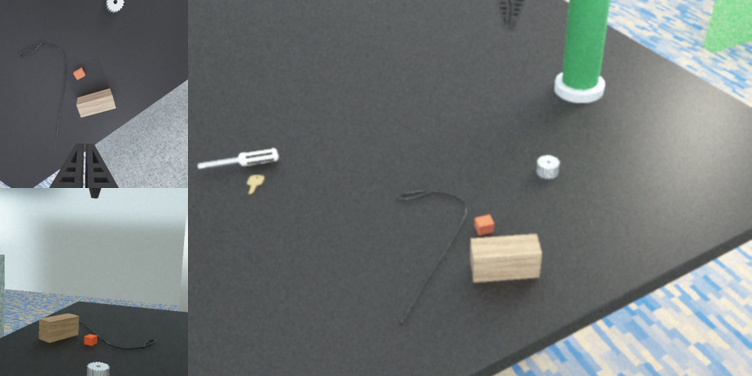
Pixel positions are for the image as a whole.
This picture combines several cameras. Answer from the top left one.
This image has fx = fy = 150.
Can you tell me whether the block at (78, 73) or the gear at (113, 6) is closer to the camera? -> the gear
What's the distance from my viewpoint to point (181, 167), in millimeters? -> 572 millimeters
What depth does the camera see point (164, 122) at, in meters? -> 0.785 meters
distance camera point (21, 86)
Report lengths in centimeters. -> 37.8 centimeters
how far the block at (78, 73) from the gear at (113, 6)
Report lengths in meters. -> 0.152 meters
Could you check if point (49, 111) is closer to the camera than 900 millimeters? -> yes
